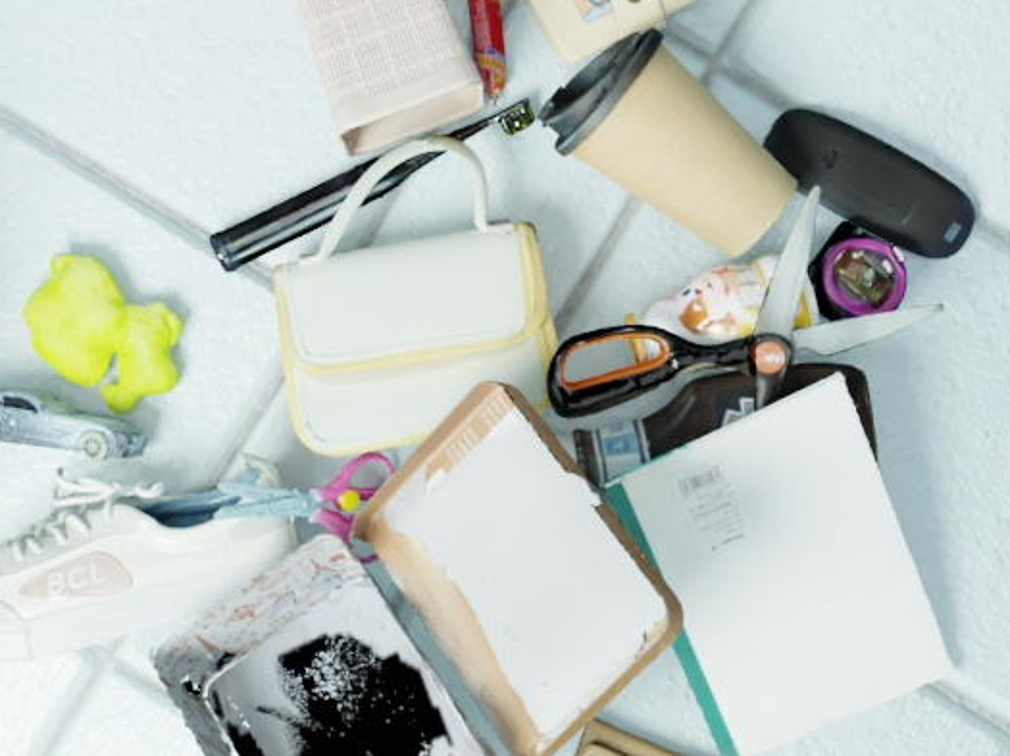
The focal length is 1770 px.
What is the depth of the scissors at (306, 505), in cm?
103.2
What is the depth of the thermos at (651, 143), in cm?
104.3
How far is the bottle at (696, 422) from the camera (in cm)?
105.1
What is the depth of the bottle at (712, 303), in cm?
104.4
